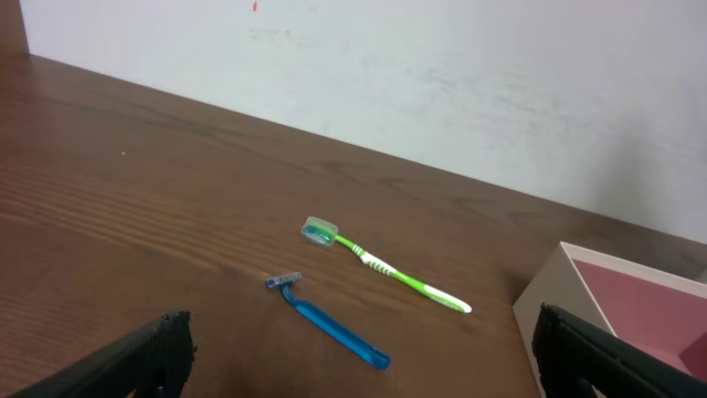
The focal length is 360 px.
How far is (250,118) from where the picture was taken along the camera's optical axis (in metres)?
0.590

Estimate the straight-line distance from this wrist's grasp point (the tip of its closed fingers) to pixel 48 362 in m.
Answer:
0.234

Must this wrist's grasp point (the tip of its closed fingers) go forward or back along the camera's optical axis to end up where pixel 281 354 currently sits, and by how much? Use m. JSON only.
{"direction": "forward", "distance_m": 0.169}

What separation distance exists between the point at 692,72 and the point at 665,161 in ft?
0.477

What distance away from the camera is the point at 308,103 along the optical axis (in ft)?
1.914

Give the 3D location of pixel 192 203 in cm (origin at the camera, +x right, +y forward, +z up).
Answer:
(-17.2, 37.6, -0.4)

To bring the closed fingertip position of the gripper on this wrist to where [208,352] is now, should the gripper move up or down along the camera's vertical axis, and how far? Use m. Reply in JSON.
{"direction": "down", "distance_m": 0.073}

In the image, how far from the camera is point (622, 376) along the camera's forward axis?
6.4cm

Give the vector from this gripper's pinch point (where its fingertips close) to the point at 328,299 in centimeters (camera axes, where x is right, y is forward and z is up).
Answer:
(-2.3, 22.4, -5.4)

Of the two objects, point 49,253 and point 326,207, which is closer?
point 49,253

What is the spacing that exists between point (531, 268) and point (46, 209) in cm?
52.0

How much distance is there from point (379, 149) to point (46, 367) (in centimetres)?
49.8

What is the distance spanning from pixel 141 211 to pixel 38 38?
0.447 meters

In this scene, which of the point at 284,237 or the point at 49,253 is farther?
the point at 284,237

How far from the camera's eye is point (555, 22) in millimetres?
498

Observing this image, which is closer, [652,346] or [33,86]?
[652,346]

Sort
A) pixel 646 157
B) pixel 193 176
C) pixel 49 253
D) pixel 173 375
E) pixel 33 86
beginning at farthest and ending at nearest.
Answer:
pixel 646 157
pixel 33 86
pixel 193 176
pixel 49 253
pixel 173 375

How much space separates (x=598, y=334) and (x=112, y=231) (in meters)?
0.361

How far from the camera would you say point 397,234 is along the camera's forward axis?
43.0 cm

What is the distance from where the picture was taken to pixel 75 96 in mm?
496

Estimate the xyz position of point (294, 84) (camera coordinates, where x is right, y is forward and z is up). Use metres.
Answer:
(-0.098, 0.569, 0.183)

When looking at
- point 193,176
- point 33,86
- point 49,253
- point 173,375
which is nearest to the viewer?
point 173,375

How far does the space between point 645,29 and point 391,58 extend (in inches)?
13.90

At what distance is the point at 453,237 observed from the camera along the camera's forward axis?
46.1 centimetres

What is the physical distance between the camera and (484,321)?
1.146 ft

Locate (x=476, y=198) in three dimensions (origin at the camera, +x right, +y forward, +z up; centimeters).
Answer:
(19.3, 57.3, 0.3)

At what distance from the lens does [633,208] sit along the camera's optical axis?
0.643 meters
